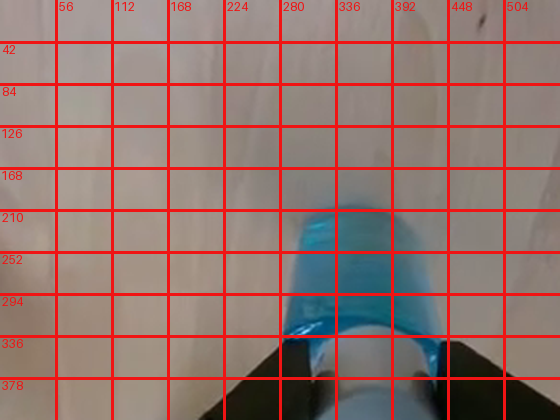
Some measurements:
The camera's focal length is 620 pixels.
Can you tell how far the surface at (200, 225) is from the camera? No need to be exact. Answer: 19 cm
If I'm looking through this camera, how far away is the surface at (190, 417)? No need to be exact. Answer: 21 cm
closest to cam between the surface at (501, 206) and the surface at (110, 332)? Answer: the surface at (501, 206)
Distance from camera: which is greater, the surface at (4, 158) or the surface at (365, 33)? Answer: the surface at (4, 158)
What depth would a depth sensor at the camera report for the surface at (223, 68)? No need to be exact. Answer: 17 cm
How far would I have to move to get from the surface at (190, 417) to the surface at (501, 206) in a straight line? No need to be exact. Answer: 12 cm
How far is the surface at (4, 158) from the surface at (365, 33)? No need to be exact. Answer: 11 cm
